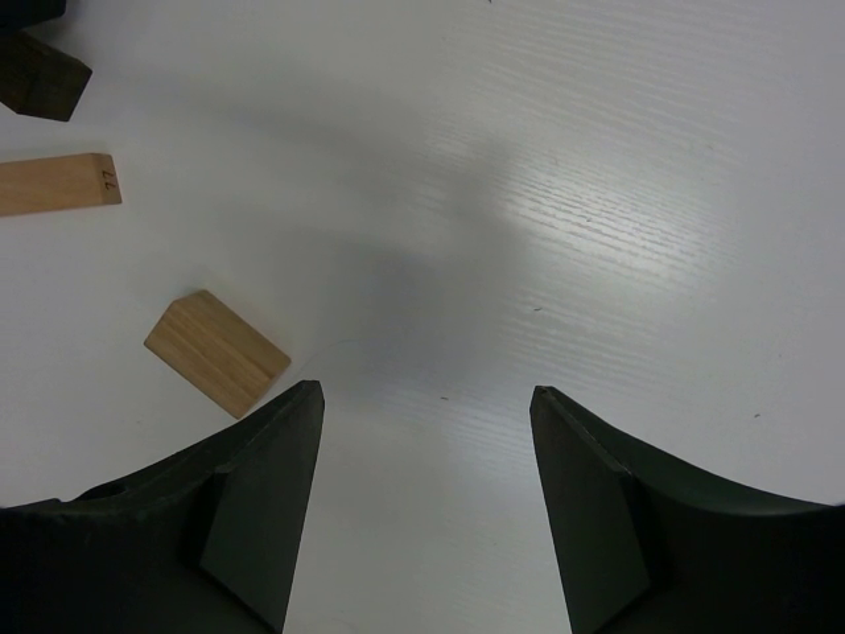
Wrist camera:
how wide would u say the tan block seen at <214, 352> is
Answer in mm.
About 40 millimetres

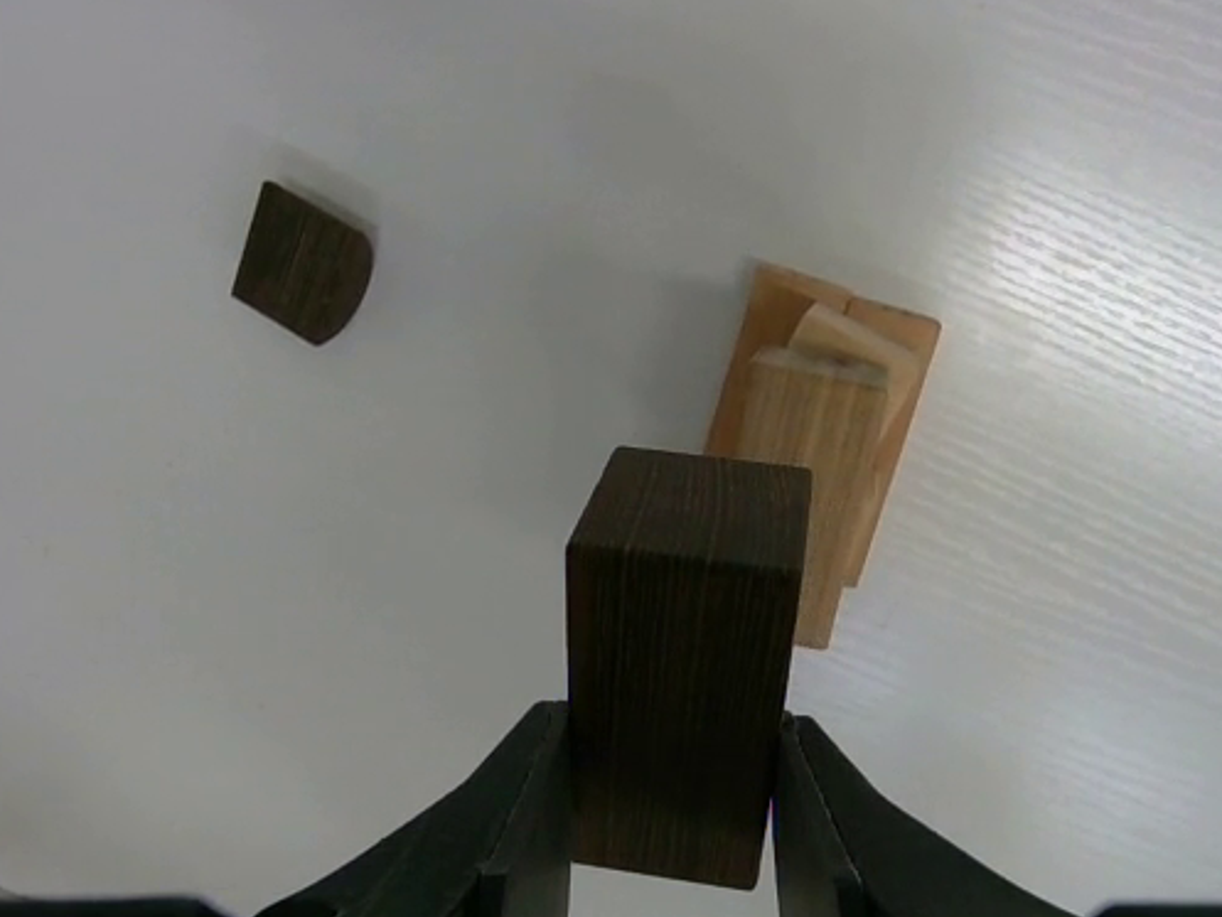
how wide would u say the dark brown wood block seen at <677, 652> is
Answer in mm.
About 29 millimetres

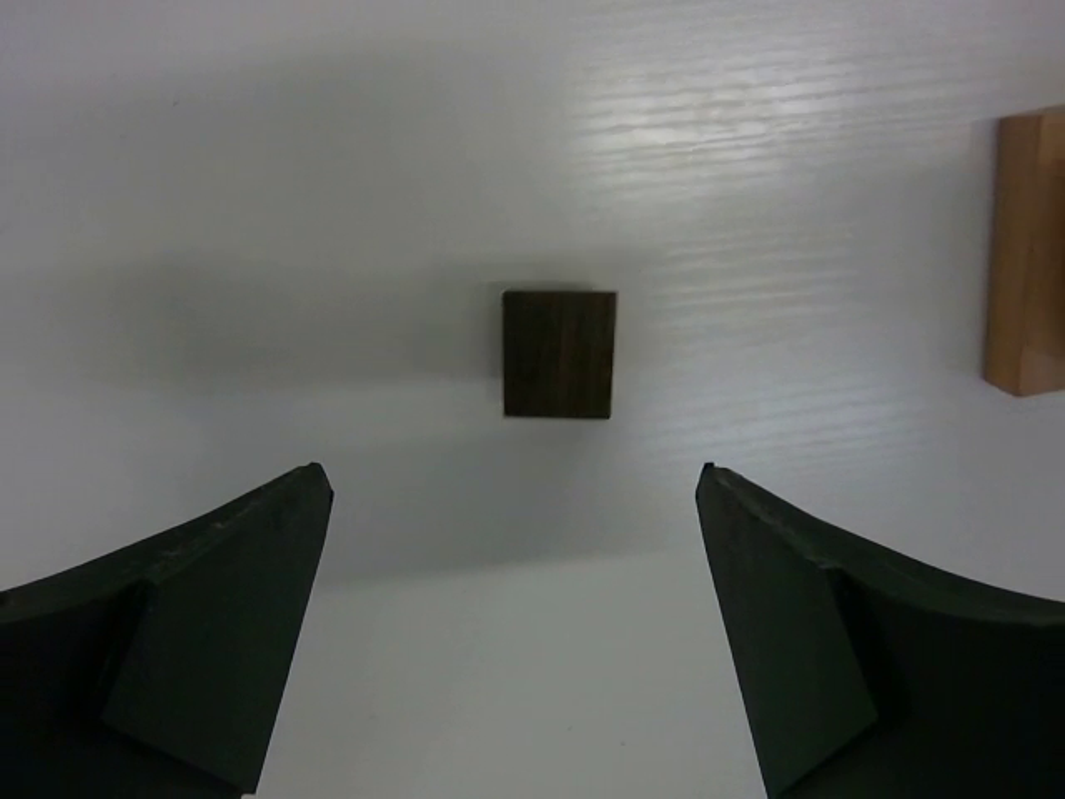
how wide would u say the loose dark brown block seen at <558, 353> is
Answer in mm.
About 29 millimetres

